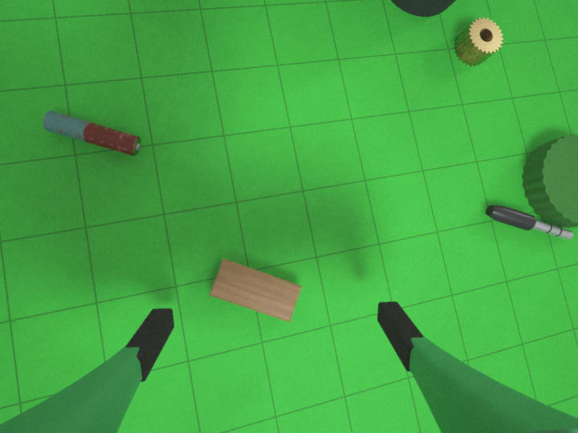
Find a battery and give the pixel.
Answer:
(91, 133)

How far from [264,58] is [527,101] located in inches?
7.06

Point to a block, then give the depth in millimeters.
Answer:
(255,290), 167 millimeters

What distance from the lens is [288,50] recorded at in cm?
19.6

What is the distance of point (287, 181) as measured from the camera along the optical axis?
18.7 cm

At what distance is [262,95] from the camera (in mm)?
190

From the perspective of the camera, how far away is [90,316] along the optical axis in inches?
6.38

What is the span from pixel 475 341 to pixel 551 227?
86mm

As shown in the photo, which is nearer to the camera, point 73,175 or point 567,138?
point 73,175

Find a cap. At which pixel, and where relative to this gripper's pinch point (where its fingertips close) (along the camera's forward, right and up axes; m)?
[554, 181], offset (0.045, 0.168, 0.068)

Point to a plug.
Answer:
(525, 221)

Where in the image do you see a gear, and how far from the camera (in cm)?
(478, 42), 20.2 cm

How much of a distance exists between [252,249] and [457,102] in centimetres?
16.3

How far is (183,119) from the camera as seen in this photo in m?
0.181

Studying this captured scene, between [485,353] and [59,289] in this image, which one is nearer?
[59,289]

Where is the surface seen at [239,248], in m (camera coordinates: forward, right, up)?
(0.178, -0.027, -0.018)

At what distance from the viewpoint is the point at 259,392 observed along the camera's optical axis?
17.1 centimetres

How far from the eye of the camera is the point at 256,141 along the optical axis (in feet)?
0.611

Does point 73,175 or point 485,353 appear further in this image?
point 485,353

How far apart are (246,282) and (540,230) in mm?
185

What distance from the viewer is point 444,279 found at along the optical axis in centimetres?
19.5

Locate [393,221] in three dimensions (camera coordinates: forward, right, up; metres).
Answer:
(0.194, 0.063, -0.003)
